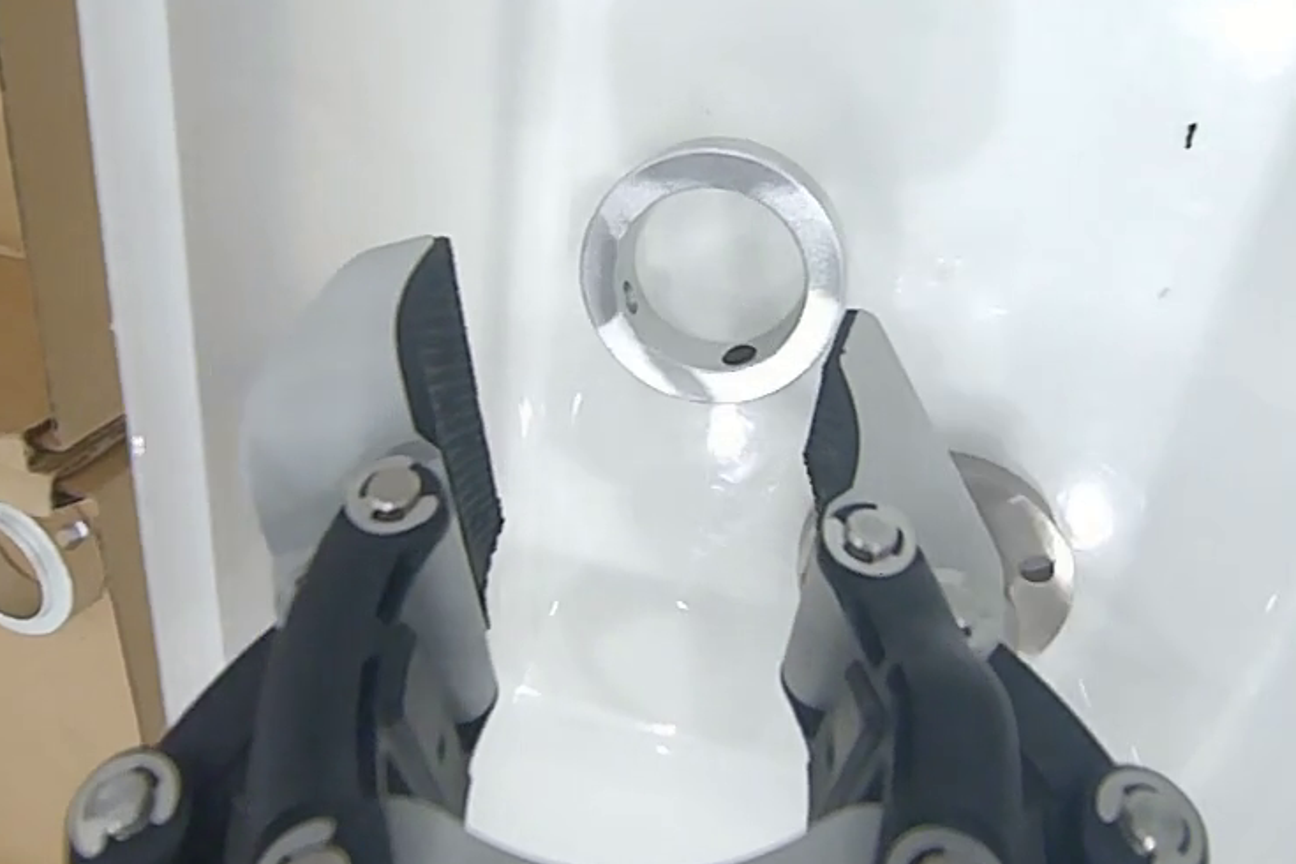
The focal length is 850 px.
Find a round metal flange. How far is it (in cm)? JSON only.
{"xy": [697, 367], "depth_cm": 16.6}
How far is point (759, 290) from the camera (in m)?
0.17
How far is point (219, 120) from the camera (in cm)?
18.1
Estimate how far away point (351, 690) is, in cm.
7.3
